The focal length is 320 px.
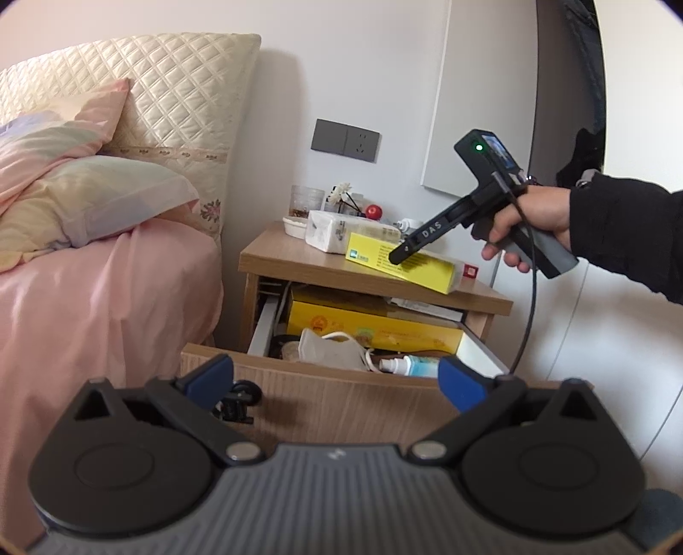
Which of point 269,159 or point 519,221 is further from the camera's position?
point 269,159

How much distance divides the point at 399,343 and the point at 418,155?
583 mm

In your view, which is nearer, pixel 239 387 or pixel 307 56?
pixel 239 387

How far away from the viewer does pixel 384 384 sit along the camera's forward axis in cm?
21.2

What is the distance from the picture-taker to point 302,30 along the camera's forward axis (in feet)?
2.145

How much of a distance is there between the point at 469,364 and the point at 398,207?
527mm

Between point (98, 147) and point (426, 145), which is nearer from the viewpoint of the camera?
point (98, 147)

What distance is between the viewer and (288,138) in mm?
747

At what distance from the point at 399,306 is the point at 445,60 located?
0.739m

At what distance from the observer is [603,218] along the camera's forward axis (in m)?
0.210

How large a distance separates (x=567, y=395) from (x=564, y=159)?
113.1 cm

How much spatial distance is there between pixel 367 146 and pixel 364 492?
0.842 metres

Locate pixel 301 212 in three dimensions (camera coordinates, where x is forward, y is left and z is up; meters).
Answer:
(0.681, 0.085, 0.156)

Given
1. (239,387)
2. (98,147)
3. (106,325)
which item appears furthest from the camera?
(98,147)

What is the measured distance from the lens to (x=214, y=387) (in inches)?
4.53

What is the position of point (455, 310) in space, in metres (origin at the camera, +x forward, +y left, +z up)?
(0.509, -0.195, -0.044)

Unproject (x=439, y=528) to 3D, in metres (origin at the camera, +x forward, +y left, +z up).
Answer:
(0.036, -0.015, -0.037)

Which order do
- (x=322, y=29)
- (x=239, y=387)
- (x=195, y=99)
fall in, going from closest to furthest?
(x=239, y=387)
(x=195, y=99)
(x=322, y=29)

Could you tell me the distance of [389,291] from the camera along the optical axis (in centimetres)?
40.6

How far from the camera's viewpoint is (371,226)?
498mm

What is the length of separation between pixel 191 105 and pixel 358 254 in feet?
1.688

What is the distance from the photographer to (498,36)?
67.9cm

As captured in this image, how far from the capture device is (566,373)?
584 mm
